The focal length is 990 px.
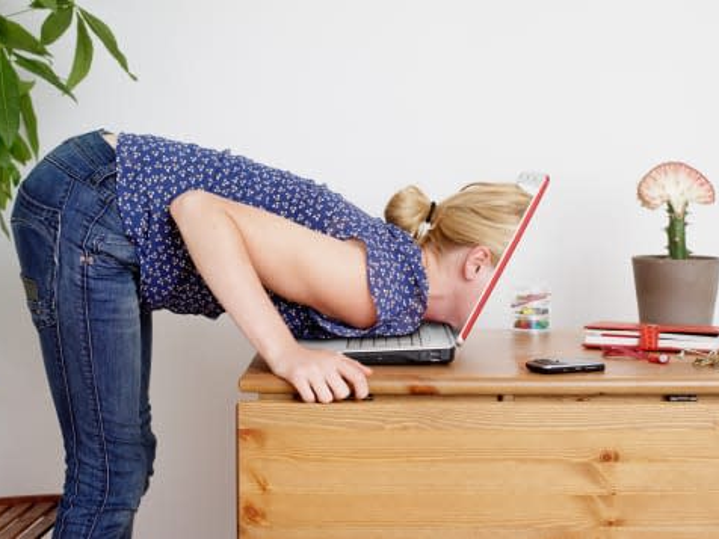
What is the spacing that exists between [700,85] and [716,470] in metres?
1.14

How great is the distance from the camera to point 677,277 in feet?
6.01

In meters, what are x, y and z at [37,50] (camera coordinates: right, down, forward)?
(-0.63, -0.43, 1.93)

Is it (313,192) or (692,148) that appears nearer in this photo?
(313,192)

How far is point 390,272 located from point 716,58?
3.80 ft

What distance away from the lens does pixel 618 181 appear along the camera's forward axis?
2257 mm

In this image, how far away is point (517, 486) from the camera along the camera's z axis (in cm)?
136

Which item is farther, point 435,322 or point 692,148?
point 692,148

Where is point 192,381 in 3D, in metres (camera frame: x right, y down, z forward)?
(-0.41, 0.27, 2.40)

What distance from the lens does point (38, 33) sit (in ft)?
7.59

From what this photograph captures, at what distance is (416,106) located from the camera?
2256 millimetres

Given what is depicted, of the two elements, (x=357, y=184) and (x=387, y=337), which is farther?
(x=357, y=184)

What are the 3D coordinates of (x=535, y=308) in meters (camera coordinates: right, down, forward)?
(0.35, 0.08, 1.96)

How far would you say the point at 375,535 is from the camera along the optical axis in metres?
1.37

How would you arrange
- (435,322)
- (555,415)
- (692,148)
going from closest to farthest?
1. (555,415)
2. (435,322)
3. (692,148)

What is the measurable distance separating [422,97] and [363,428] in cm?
109

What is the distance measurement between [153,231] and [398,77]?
971 mm

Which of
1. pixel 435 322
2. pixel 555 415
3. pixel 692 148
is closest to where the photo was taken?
pixel 555 415

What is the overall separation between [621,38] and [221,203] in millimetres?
1214

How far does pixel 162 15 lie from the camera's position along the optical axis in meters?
2.28

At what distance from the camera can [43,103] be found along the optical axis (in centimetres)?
234

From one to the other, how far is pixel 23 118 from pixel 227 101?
46 centimetres

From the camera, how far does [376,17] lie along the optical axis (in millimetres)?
2244
